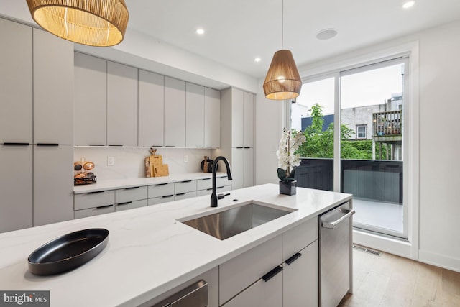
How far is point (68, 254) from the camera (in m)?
0.80
